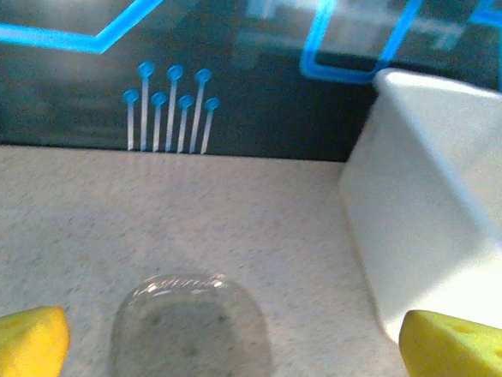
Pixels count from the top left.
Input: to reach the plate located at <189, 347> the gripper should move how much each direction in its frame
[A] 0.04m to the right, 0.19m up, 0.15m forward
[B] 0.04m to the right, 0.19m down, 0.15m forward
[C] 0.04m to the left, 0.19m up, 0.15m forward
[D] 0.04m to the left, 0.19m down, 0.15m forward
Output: D
